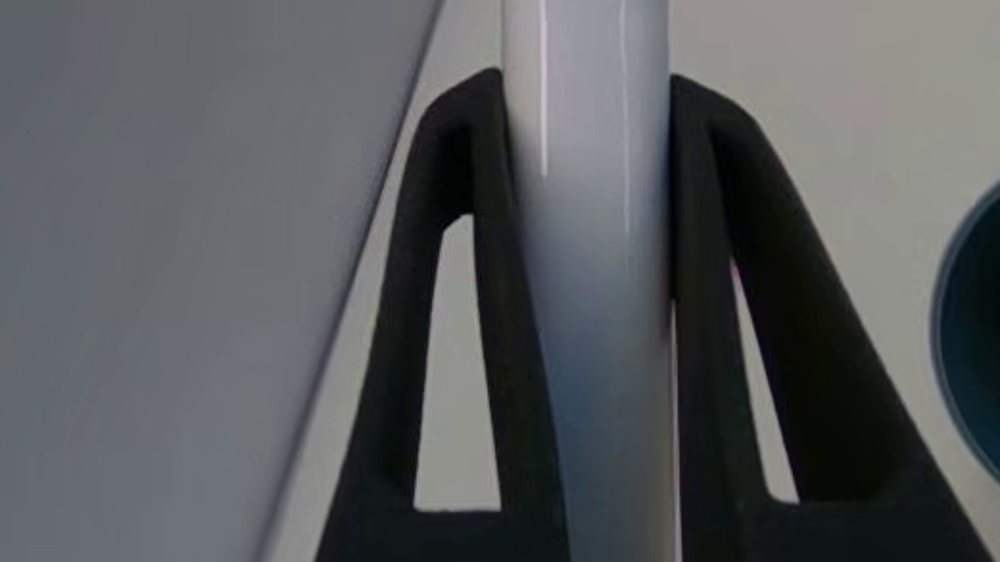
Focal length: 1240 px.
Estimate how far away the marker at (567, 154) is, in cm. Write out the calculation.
True span ≈ 1.4 cm
Endpoints: (510, 155), (664, 153)
Span in pixels = √((664 − 510)² + (155 − 153)²) = 154 px
Depth = focal length × true span / span in pixels = 1240 × 1.4 / 154 = 11.3 cm
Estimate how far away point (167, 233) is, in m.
0.410
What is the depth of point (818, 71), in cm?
36.1
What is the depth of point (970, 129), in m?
0.335
